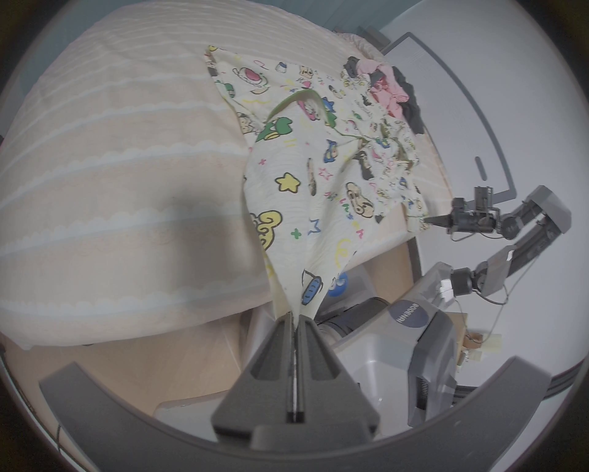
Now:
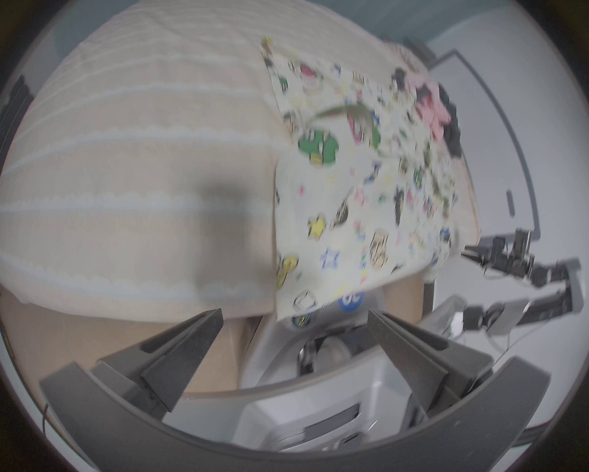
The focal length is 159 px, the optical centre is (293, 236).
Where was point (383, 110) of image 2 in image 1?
[335, 97]
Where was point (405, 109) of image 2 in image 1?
[359, 93]
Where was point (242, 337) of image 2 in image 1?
[240, 343]
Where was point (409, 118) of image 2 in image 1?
[364, 101]
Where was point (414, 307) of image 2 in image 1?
[403, 279]
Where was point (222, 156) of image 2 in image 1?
[173, 168]
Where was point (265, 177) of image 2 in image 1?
[216, 180]
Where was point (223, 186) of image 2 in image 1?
[177, 196]
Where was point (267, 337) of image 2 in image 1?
[259, 337]
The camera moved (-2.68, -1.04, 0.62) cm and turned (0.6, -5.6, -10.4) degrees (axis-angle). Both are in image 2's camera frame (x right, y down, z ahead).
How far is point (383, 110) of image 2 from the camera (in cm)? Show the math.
Same point in image 1: (335, 97)
Lens distortion: too large to triangulate
Depth: about 26.8 cm
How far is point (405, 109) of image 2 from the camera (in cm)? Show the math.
Same point in image 1: (359, 93)
Lens distortion: too large to triangulate
Depth: about 32.5 cm
